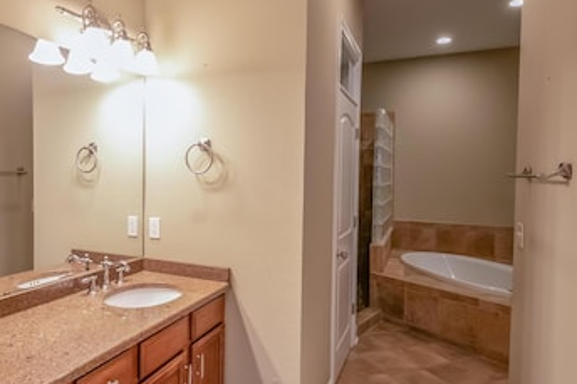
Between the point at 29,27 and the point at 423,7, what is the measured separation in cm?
330

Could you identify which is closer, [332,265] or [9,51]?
[9,51]

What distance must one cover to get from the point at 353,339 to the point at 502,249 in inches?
97.8

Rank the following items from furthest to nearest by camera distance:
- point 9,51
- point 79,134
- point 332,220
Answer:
point 332,220, point 79,134, point 9,51

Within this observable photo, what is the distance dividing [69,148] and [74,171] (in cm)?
12

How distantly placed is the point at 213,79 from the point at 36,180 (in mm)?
979

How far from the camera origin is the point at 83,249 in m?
1.98

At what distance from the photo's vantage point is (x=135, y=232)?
2160 millimetres

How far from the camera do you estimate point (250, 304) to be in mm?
2044

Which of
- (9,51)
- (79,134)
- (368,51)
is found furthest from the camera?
(368,51)

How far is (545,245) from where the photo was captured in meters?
1.92

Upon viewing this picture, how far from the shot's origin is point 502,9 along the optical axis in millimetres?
3939

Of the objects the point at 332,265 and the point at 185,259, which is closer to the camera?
the point at 185,259

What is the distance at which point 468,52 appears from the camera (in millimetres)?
5267

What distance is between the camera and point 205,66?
6.72 ft

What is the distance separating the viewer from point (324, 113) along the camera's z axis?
89.6 inches

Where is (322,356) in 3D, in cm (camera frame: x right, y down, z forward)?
(17, 96, 252)

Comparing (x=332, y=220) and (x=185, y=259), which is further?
(x=332, y=220)

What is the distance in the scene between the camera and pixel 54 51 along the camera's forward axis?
169 centimetres

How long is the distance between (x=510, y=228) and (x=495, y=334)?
1953 mm

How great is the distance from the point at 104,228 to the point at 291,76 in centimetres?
124

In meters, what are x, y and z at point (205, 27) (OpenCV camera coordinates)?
(-0.44, -0.84, 2.04)

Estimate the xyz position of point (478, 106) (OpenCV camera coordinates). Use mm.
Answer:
(2133, -1009, 5273)
